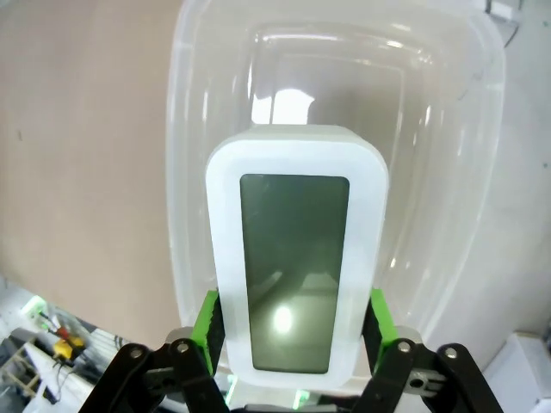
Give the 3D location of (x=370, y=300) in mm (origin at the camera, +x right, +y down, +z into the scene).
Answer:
(41, 37, 126)

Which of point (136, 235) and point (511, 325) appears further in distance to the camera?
point (511, 325)

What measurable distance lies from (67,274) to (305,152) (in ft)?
1.764

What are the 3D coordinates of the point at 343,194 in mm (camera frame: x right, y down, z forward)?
(23, -7, 104)

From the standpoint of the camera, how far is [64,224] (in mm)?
412

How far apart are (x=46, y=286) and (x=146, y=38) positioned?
519 millimetres

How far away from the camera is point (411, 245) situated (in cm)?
29.3

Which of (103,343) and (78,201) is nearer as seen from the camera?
(78,201)

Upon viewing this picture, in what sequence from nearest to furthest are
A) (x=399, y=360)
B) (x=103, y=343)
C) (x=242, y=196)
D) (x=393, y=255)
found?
(x=399, y=360)
(x=242, y=196)
(x=393, y=255)
(x=103, y=343)

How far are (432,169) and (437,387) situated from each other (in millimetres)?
222

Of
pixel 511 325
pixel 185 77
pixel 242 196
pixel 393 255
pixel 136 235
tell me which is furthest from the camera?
pixel 511 325

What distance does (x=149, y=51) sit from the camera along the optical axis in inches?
11.09

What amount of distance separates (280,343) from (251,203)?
0.226 ft

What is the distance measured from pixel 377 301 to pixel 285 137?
0.078 m

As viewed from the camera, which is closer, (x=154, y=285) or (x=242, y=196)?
(x=242, y=196)

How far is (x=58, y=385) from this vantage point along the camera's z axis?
0.943 m

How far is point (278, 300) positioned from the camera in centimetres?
12.4

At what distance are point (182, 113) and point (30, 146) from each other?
1.200 ft

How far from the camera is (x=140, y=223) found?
1.205 ft

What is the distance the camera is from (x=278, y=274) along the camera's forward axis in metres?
0.119

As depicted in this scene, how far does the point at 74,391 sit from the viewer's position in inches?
35.76

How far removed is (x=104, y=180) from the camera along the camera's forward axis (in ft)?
1.170

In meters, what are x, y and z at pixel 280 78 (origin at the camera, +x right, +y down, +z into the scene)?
(0.004, -0.123, 0.267)
